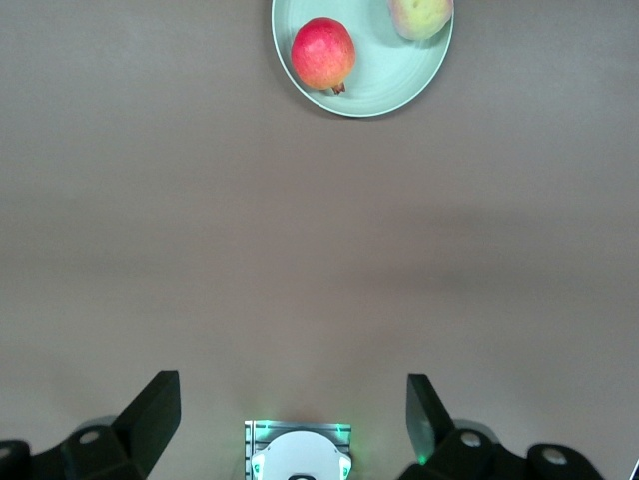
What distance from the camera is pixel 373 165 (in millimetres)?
552

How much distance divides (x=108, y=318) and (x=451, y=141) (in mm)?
599

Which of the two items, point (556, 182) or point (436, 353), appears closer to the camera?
point (556, 182)

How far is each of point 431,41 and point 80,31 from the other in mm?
454

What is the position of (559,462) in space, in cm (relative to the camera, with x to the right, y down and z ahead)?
(5.7, 5.3, 9.2)

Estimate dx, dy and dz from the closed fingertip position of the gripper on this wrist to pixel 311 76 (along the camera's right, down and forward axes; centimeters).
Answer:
(-0.2, -25.6, 29.5)

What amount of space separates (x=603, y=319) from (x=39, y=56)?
36.29 inches

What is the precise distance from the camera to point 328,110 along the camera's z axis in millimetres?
510

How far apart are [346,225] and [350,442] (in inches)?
16.37

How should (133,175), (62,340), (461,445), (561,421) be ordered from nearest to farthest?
(461,445)
(133,175)
(62,340)
(561,421)

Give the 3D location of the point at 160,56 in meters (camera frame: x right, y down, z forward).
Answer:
(-0.213, -0.243, 0.505)

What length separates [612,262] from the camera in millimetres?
599

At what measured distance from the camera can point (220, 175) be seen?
555 mm

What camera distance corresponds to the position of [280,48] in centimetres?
48.6

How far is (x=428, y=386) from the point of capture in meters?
0.135

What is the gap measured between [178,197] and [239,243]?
0.110 meters

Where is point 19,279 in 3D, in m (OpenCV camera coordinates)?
(-0.476, 0.060, 0.602)

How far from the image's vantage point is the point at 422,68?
502 mm

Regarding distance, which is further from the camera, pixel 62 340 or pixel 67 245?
pixel 62 340

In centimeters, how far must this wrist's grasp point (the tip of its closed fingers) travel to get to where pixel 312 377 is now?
52.9

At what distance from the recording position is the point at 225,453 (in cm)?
71.6

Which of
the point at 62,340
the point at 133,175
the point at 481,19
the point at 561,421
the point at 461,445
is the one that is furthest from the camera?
the point at 561,421

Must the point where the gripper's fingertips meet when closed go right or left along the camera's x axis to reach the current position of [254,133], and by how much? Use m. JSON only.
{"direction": "left", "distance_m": 0.084}

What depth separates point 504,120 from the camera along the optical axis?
0.533m

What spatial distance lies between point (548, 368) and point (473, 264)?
0.246 metres

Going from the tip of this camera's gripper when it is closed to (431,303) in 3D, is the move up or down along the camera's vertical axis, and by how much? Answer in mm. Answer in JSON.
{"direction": "down", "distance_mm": 40}

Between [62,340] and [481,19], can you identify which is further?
[62,340]
